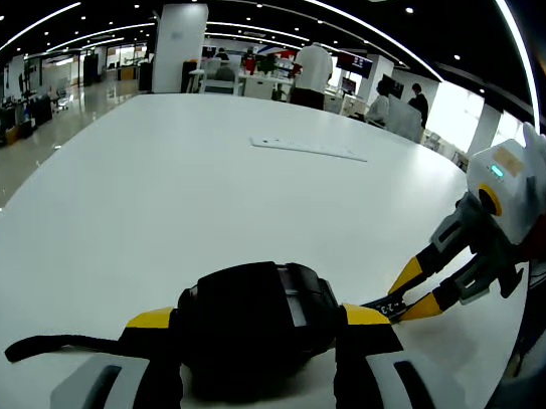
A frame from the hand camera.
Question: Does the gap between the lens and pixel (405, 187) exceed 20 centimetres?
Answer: yes

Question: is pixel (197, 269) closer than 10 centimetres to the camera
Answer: no

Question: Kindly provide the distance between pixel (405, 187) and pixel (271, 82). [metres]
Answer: Close to 3.357 metres.

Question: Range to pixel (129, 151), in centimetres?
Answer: I'd estimate 30.5 centimetres.

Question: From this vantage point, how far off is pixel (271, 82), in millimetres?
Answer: 3126 millimetres, roughly.

